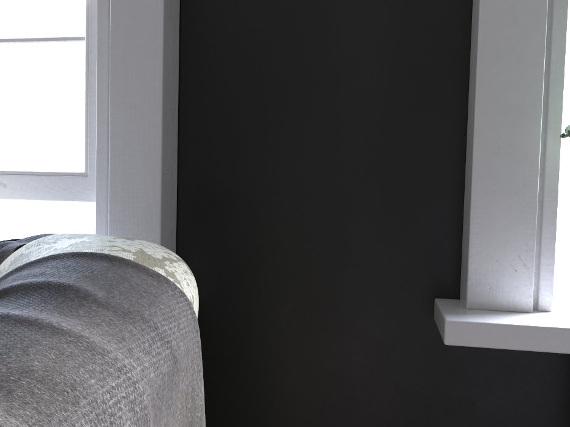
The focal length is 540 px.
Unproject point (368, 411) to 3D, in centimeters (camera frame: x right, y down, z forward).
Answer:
(27, 64, 175)

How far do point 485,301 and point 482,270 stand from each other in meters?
0.09

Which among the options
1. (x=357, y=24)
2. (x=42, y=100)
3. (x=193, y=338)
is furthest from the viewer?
(x=42, y=100)

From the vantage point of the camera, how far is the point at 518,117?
1509mm

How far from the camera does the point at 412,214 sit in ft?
5.60

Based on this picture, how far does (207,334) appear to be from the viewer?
6.04 feet

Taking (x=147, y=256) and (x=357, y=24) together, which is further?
(x=357, y=24)

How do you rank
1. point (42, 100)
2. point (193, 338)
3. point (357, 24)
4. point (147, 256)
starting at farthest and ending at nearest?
1. point (42, 100)
2. point (357, 24)
3. point (147, 256)
4. point (193, 338)

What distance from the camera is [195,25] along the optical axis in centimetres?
181

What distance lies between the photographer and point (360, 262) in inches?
68.6

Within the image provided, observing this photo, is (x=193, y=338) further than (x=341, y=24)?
No

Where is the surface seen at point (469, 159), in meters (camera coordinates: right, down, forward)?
(0.54, -0.16, 1.59)

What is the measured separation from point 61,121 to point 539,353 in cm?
174

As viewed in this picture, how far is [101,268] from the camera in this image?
2.57 ft

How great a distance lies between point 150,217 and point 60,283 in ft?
3.32

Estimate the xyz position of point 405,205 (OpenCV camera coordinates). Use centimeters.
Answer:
(38, -3, 171)

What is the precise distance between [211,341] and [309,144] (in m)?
0.74

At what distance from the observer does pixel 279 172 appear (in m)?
1.78

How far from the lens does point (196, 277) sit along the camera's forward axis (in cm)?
184

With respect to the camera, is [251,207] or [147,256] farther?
[251,207]

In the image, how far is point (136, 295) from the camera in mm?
742

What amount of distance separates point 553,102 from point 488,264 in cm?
49

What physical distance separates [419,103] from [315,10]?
0.44m
